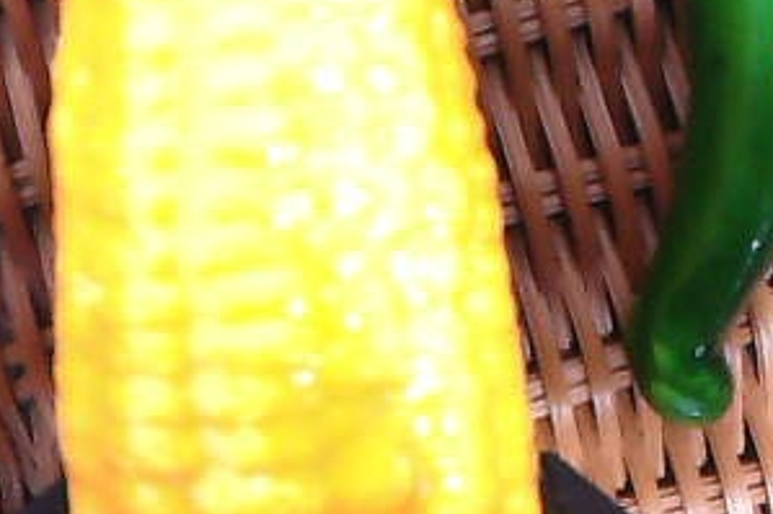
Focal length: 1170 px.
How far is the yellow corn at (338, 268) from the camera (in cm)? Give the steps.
True size ≈ 3.7 cm
Opposite edges: (56, 309), (504, 245)
Size in pixels = √((504 − 56)² + (309 − 245)²) = 453 px
Depth = focal length × true size ÷ size in pixels = 1170 × 3.7 ÷ 453 = 9.6 cm
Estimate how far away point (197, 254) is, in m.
0.089
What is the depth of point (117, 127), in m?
0.092
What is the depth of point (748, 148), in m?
0.128
